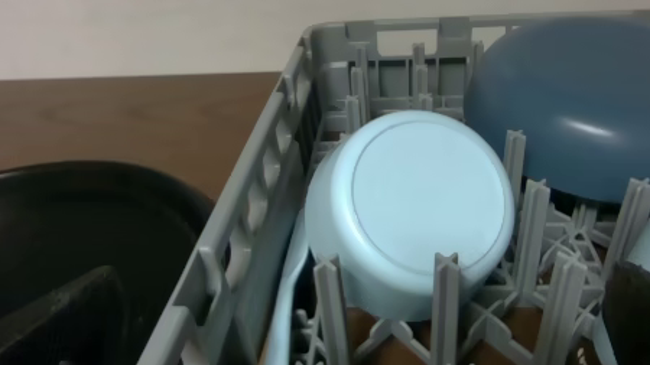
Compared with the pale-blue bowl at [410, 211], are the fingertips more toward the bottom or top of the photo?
bottom
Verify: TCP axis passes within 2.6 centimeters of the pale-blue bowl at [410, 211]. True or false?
false
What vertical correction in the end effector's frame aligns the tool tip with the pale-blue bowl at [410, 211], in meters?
down 0.059
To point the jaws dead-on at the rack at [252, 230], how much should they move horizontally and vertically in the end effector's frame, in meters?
left 0.065, down 0.088
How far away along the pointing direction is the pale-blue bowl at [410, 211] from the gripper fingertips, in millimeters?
122
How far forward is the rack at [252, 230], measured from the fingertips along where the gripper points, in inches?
5.7
